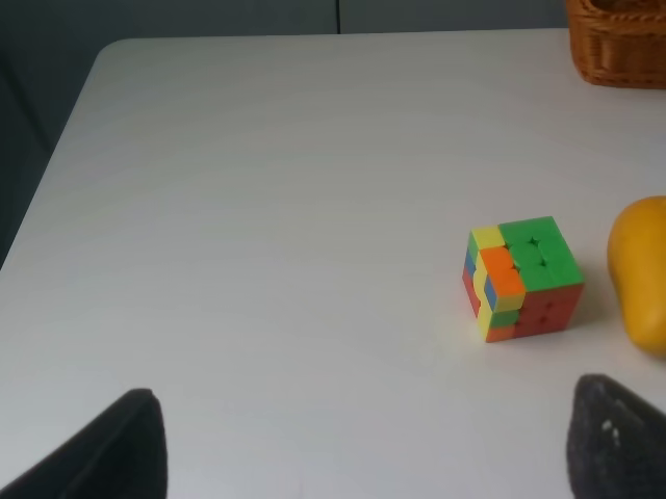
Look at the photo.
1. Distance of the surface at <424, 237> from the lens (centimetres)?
That's 47.4 centimetres.
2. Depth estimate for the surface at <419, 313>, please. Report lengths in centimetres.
It's about 43.3 centimetres away.
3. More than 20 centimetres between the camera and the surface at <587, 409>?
No.
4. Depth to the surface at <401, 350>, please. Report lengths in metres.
Maybe 0.415 metres.
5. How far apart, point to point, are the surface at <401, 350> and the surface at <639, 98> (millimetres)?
About 342 millimetres, straight-line.
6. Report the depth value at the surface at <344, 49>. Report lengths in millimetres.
Looks like 615 millimetres.
